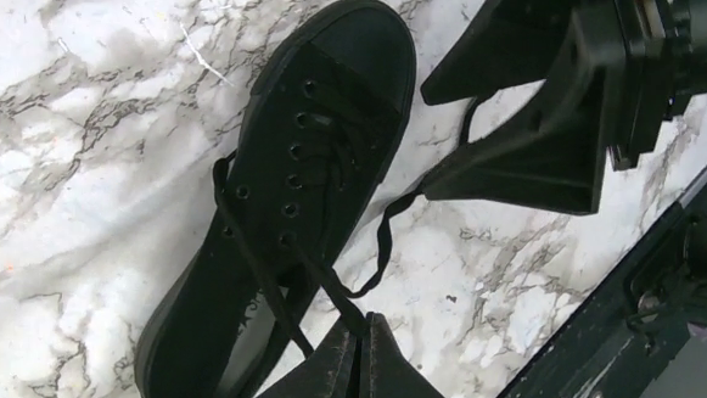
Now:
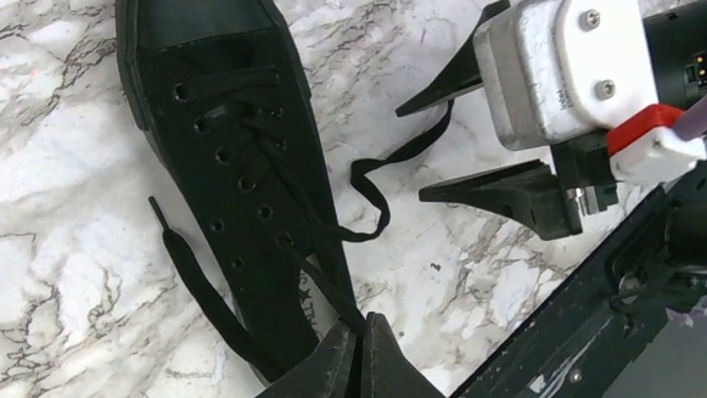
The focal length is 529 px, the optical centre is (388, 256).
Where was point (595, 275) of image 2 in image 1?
[613, 296]
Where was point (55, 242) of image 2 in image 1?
[80, 300]
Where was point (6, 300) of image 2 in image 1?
[36, 357]
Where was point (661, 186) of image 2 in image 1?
[678, 202]
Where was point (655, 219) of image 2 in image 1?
[673, 236]
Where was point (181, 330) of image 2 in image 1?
hidden
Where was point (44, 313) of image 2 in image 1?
[72, 368]
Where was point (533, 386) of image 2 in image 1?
out of view
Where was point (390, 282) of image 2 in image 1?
[406, 317]
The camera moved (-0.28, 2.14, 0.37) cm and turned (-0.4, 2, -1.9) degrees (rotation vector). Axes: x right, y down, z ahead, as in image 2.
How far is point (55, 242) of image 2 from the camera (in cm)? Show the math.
Same point in image 1: (80, 300)
Lens distortion: small
Without the rotation = (80, 300) rotated by (0.4, -2, 1.9) degrees = (54, 286)
Disparity in y = 286 − 242 = 44 px
Pixels from centre = 286 − 256 = 30 px
Depth = (focal length × move down − pixels from centre × move ahead) ÷ disparity = (529 × 2.14 − 30 × 0.37) ÷ 44 = (1132.06 − 11.1) ÷ 44 = 1120.96 ÷ 44 = 25.5 cm
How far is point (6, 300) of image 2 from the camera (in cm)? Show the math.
Same point in image 1: (36, 357)
Lens distortion: small
Without the rotation = (36, 357) rotated by (0.4, -2, 1.9) degrees = (6, 343)
Disparity in y = 343 − 300 = 43 px
Pixels from centre = 343 − 256 = 87 px
Depth = (focal length × move down − pixels from centre × move ahead) ÷ disparity = (529 × 2.14 − 87 × 0.37) ÷ 43 = (1132.06 − 32.19) ÷ 43 = 1099.87 ÷ 43 = 25.6 cm
